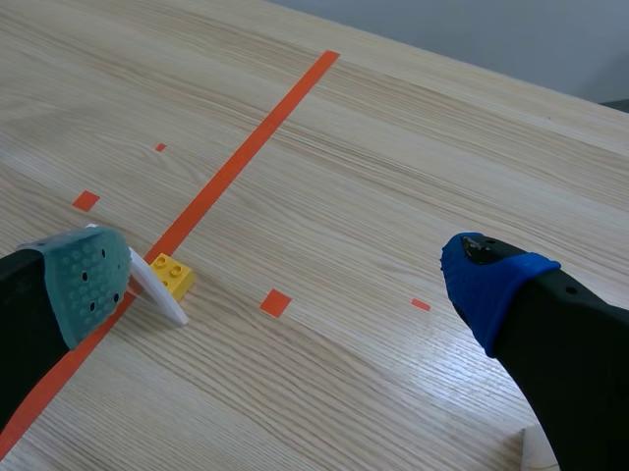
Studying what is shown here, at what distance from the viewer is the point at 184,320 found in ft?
1.003

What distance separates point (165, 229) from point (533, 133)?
15.62 inches

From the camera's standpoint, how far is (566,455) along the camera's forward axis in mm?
73

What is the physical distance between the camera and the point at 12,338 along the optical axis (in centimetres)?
7.6

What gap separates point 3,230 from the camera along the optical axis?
1.143ft

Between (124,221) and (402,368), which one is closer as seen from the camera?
(402,368)

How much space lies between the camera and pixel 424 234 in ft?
1.158

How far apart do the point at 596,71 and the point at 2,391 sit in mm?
1594

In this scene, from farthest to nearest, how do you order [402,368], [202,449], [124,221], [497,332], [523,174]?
1. [523,174]
2. [124,221]
3. [402,368]
4. [202,449]
5. [497,332]

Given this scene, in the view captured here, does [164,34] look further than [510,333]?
Yes

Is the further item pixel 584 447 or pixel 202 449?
pixel 202 449

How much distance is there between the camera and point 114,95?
1.457 ft

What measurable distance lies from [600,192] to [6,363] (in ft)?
1.514

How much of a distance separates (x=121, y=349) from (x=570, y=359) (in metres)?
0.308

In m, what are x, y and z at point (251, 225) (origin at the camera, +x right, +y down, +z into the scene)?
(-0.064, -0.008, 0.355)

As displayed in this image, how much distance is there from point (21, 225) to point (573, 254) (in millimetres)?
507

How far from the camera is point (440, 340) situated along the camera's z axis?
0.995ft

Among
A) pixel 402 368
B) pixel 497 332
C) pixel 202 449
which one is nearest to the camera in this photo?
pixel 497 332

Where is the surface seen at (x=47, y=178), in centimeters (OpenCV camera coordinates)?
(-27.3, -5.6, 38.0)

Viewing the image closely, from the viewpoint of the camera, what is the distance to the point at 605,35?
111.9 centimetres

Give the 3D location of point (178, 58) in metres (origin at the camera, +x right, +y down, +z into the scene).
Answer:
(-0.180, -0.222, 0.481)

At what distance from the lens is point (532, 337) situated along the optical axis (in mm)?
82

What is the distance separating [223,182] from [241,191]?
0.022 metres
